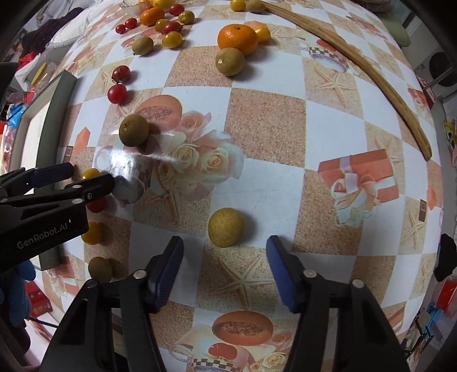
Estimate the tan-green fruit at column 226, row 225's real width, not how big it looks in the image. Answer in cm. Format: JSON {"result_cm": 2.3}
